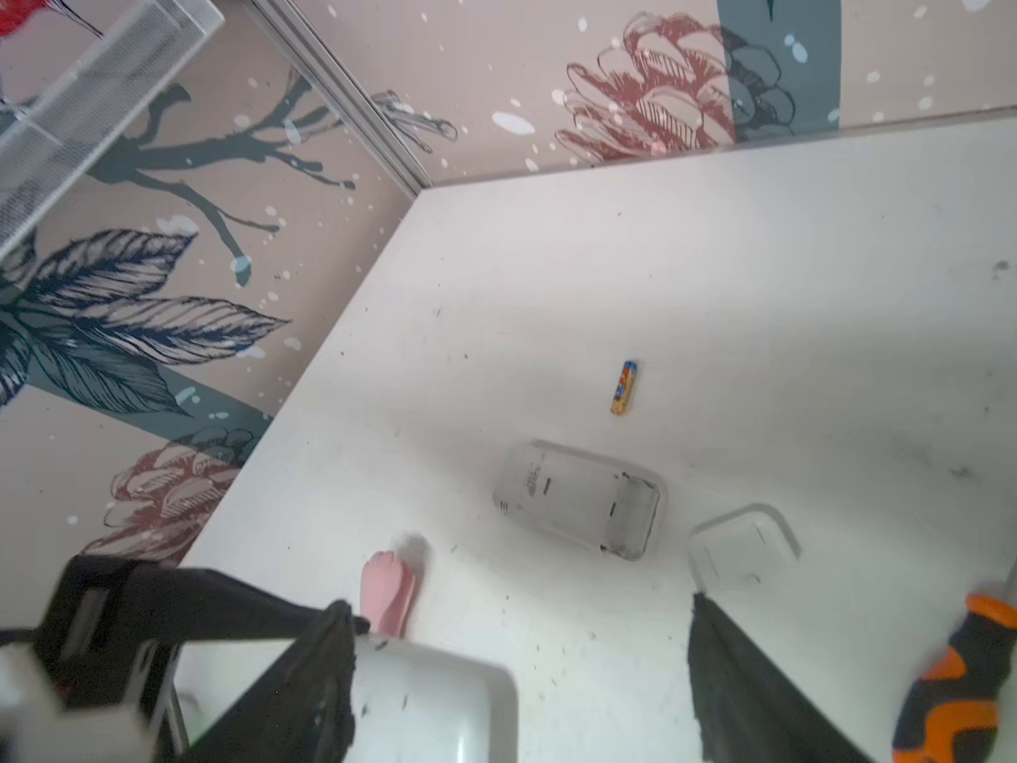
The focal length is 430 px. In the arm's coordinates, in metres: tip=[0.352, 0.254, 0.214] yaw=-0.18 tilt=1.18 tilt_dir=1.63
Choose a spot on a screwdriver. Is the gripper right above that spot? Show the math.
Screwdriver: pixel (951, 716)
Where the gripper would land: (702, 677)
Gap right in the image ≈ 0.097 m
Gap up in the image ≈ -0.018 m
Image right, in the arm's axes = (cos(yaw), sin(yaw)) = (cos(-0.18), sin(-0.18)) = (0.984, -0.179)
Image up, in the arm's axes = (-sin(yaw), cos(yaw)) = (0.179, 0.984)
Move = gap right × image right + gap up × image up = 0.097 × (0.984, -0.179) + (-0.018) × (0.179, 0.984) = (0.092, -0.035) m
New position = tip + move = (0.352, 0.254) + (0.092, -0.035) = (0.444, 0.219) m
Length of the move = √(0.092² + (-0.035)²) = 0.098 m
Lined up (within 0.02 m)? 0.098 ≥ 0.02, so no
